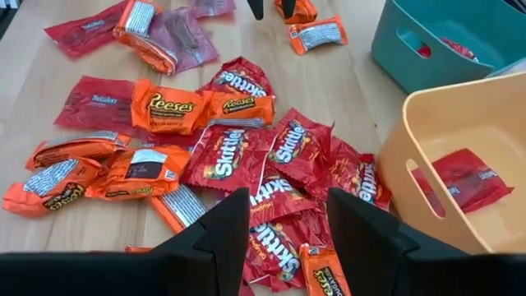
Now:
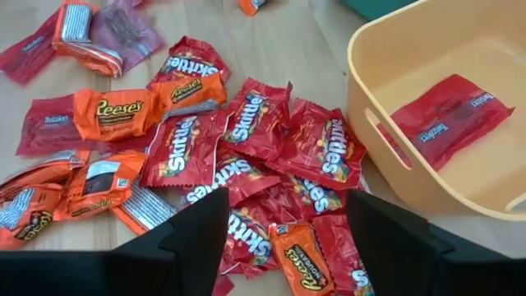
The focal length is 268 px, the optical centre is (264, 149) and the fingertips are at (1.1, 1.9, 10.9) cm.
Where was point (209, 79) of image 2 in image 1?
[262, 100]
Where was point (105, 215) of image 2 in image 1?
[136, 202]
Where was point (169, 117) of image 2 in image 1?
[215, 124]
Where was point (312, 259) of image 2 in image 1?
[339, 284]
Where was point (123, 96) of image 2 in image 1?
[177, 95]
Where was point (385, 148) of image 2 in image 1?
[418, 195]
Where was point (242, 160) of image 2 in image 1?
[284, 180]
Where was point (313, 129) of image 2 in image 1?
[348, 167]
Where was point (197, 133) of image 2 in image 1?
[246, 146]
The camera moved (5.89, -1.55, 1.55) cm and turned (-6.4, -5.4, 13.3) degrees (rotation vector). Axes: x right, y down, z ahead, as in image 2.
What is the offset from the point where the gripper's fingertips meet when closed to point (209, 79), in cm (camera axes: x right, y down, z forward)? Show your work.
In image 1: (262, 100)
Lens distortion: small
Corrected for the turn = (262, 100) rotated by (6.4, 5.4, -13.3) degrees = (272, 67)
Parallax in x = 272 - 209 = 63 px
Pixels from centre = 272 - 264 = 8 px
Depth = (focal length · move right - pixels from centre · move ahead) / parallax = (268 · 5.89 - 8 · 1.55) / 63 = (1578.52 - 12.4) / 63 = 1566.12 / 63 = 24.9 cm
Right of the camera = (x - centre x) · depth / focal length = (209 - 264) · 24.9 / 268 = -5.1 cm
Down from the camera = (y - centre y) · depth / focal length = (79 - 149) · 24.9 / 268 = -6.5 cm
Offset = (right, down, depth) - fingertips = (-5.1, -6.5, 24.9) - (1.1, 1.9, 10.9) = (-6.2, -8.4, 14.0) cm
Between the fingers? no
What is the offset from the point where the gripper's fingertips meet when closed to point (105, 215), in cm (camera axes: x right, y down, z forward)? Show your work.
In image 1: (136, 202)
Lens distortion: small
Corrected for the turn = (136, 202) rotated by (6.4, 5.4, -13.3) degrees = (179, 194)
Parallax in x = 179 - 105 = 74 px
Pixels from centre = 179 - 264 = -85 px
Depth = (focal length · move right - pixels from centre · move ahead) / parallax = (268 · 5.89 - (-85) · 1.55) / 74 = (1578.52 - (-131.75)) / 74 = 1710.27 / 74 = 23.1 cm
Right of the camera = (x - centre x) · depth / focal length = (105 - 264) · 23.1 / 268 = -13.7 cm
Down from the camera = (y - centre y) · depth / focal length = (215 - 149) · 23.1 / 268 = 5.7 cm
Offset = (right, down, depth) - fingertips = (-13.7, 5.7, 23.1) - (1.1, 1.9, 10.9) = (-14.8, 3.8, 12.2) cm
Between the fingers? no
